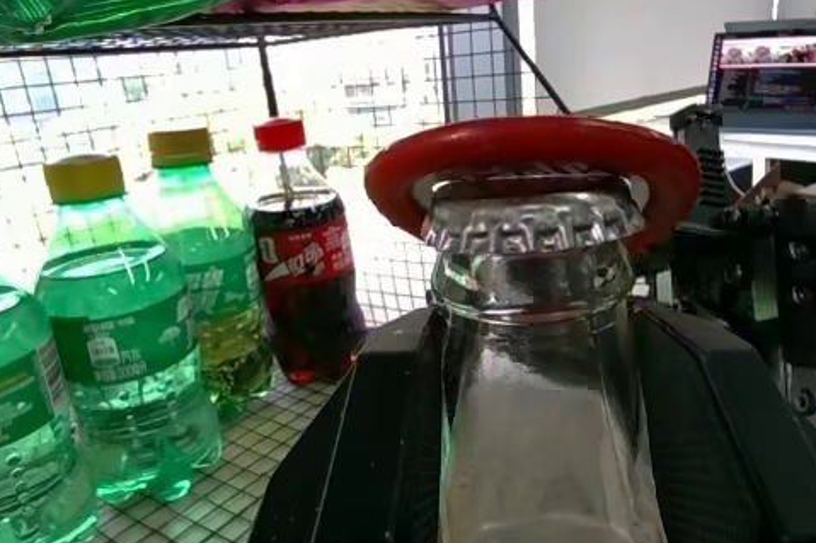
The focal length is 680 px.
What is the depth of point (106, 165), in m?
0.28
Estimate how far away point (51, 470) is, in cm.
27.6
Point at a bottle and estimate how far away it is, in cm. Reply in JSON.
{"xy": [113, 297], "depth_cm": 29.1}
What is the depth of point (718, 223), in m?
0.16
